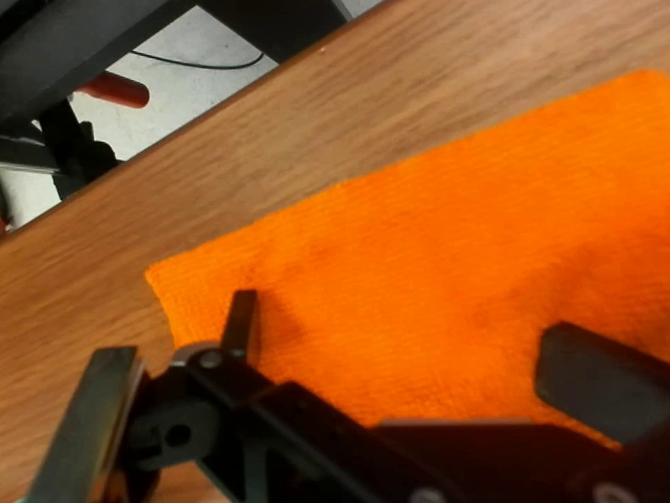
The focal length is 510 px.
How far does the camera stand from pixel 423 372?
16.2cm

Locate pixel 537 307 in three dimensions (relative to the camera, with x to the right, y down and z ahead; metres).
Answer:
(0.059, 0.016, 0.154)

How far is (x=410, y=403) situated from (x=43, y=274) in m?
0.158

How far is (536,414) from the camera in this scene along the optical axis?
0.155 metres

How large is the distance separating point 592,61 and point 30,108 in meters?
0.267

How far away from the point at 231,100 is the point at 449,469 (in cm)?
14.3

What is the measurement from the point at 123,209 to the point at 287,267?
7.6cm

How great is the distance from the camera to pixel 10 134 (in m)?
0.279

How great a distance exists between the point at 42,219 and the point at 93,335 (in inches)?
2.11

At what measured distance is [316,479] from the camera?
80mm

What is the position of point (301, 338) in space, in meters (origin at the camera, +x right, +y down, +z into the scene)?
(-0.011, 0.029, 0.169)

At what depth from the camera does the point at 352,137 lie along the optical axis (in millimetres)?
170

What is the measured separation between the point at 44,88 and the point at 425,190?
0.711 ft

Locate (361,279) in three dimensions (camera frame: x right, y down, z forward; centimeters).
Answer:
(0.8, 0.9, 16.4)

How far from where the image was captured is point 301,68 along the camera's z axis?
173 mm

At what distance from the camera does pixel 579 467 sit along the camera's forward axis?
8.7cm

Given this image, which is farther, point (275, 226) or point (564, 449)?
point (275, 226)

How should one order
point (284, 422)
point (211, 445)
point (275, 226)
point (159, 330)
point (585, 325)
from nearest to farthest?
1. point (284, 422)
2. point (211, 445)
3. point (585, 325)
4. point (275, 226)
5. point (159, 330)

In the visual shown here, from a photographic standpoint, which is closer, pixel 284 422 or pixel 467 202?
pixel 284 422

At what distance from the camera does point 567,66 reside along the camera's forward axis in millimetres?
150

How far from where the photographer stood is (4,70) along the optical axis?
26.5 cm

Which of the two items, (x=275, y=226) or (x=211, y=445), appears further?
(x=275, y=226)

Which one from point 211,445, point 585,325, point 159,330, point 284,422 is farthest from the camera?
point 159,330
